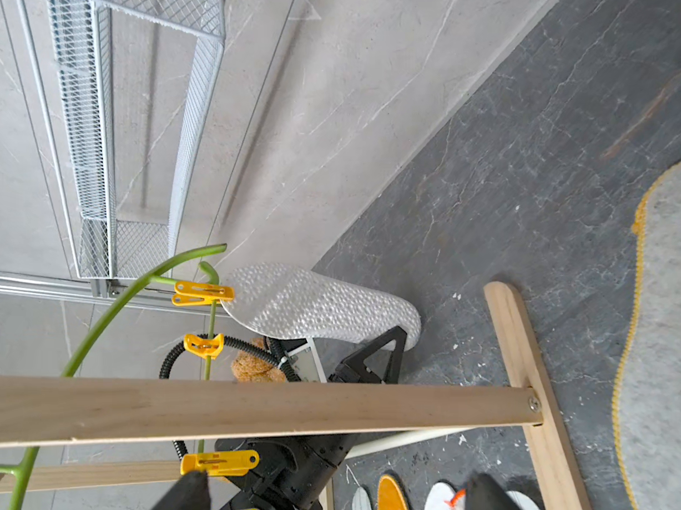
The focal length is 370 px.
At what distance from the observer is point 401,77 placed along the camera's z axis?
1.532 ft

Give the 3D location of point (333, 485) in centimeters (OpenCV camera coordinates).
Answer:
(-1.1, 35.3, 59.1)

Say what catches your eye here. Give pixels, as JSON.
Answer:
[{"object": "yellow clip", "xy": [202, 293]}]

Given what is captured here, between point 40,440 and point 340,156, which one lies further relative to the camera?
point 340,156

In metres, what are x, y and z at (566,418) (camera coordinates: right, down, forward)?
(0.182, 0.124, 0.293)

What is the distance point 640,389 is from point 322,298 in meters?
0.260

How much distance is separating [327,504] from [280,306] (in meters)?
0.405

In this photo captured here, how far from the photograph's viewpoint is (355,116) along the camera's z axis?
0.511 m

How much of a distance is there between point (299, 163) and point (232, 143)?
0.100 m

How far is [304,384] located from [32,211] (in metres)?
0.660

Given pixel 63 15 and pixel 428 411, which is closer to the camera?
pixel 428 411

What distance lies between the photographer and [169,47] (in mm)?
422

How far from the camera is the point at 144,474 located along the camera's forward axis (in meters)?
0.477

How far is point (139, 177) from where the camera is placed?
0.584m

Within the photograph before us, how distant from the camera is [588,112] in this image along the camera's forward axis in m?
0.323

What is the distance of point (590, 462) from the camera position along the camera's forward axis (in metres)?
0.272

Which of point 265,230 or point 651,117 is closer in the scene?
point 651,117

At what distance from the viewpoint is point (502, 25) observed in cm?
41.8
